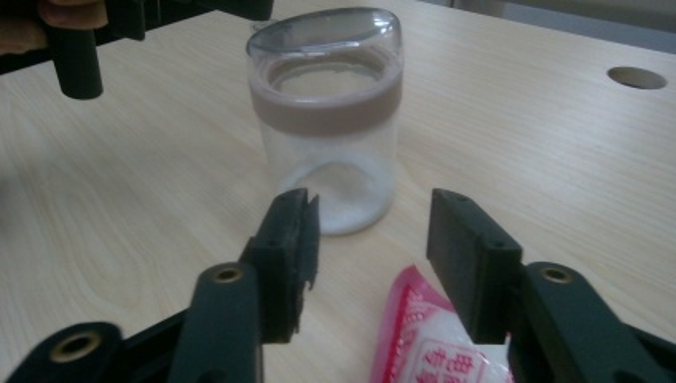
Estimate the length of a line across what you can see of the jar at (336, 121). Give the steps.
True span: about 6.9 cm
Opposite edges: (260, 129), (396, 116)
Apparent span = sqrt((396 - 260)^2 + (129 - 116)^2) = 137 px
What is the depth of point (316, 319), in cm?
17.7
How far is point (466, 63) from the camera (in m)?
0.37
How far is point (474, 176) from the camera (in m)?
0.25
